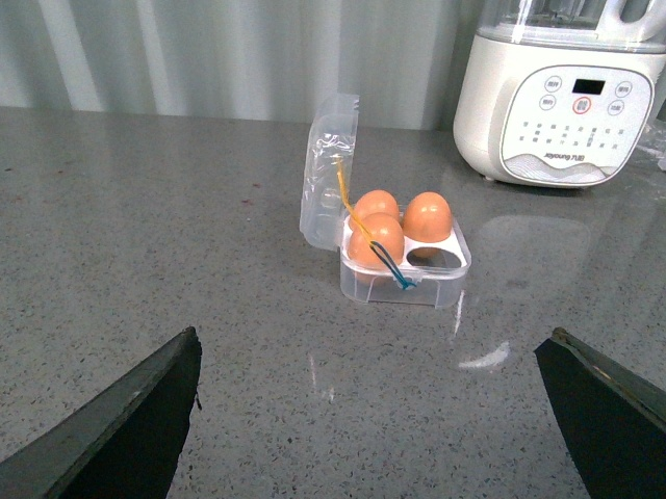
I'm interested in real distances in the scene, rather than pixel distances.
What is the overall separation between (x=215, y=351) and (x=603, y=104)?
1.561ft

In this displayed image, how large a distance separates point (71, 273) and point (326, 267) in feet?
0.69

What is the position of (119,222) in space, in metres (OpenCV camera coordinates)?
(-0.215, -0.033, 0.417)

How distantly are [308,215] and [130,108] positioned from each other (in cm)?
61.8

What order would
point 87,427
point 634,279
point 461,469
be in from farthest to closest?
point 634,279 → point 461,469 → point 87,427

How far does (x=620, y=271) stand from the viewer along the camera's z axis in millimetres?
385

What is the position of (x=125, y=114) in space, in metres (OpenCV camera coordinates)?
(-0.386, -0.264, 0.770)

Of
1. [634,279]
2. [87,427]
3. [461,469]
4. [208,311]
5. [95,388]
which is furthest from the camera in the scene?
[634,279]

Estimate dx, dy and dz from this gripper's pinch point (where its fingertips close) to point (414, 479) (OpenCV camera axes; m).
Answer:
(0.033, 0.091, 0.106)

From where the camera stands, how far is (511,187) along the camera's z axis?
54.9cm

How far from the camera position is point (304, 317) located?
0.31 meters

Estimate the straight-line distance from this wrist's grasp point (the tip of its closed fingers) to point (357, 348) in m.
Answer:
0.19

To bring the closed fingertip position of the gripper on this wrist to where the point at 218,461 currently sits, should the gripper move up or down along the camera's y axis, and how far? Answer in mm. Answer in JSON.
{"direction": "down", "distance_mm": 84}

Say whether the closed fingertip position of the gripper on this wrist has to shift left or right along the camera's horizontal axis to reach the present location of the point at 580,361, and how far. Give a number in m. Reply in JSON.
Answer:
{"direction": "right", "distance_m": 0.043}

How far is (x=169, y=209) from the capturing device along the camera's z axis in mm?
447

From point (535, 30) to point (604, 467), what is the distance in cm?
51.8

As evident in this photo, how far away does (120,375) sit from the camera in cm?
25.4

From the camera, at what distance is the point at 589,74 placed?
0.44 meters

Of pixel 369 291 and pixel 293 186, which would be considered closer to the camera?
pixel 369 291

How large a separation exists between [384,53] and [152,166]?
0.41 m

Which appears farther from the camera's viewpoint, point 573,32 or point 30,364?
point 573,32

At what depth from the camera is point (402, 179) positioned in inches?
21.85

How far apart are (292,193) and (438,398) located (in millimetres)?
314

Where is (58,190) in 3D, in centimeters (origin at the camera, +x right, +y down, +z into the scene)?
(-31.5, -7.5, 47.5)

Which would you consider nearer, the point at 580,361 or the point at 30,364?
the point at 580,361

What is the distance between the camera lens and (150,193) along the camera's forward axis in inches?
18.85

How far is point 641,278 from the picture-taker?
1.240 ft
